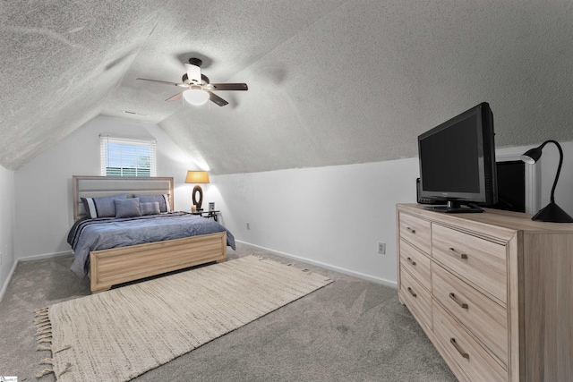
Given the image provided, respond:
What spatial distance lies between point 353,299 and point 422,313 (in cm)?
76

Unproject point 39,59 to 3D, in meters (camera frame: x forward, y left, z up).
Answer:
(1.17, 1.10, 0.59)

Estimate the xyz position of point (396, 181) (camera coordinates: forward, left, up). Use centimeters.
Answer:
(278, -116, 10)

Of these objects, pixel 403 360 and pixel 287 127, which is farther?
pixel 287 127

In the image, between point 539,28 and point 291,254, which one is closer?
point 539,28

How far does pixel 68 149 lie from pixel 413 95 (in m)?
5.09

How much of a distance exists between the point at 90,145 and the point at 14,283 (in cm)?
241

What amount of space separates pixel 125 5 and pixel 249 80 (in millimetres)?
1737

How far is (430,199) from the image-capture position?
2072mm

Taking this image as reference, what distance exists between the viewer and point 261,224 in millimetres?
4477

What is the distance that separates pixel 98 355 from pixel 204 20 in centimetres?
246

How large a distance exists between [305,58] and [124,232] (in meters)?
2.64

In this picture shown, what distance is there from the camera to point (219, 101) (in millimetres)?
2959

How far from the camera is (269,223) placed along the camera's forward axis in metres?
4.34

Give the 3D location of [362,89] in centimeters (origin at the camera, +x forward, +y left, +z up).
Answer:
(233, -67, 91)

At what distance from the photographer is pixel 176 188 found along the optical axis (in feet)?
18.0

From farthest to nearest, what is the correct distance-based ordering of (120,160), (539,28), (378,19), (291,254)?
1. (120,160)
2. (291,254)
3. (378,19)
4. (539,28)

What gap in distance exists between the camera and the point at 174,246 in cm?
325

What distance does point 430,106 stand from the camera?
2.15m

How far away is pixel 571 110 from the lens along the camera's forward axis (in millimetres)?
1652

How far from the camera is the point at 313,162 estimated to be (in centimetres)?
356

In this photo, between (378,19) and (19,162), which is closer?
(378,19)

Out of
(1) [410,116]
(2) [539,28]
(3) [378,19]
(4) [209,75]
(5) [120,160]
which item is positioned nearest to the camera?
(2) [539,28]
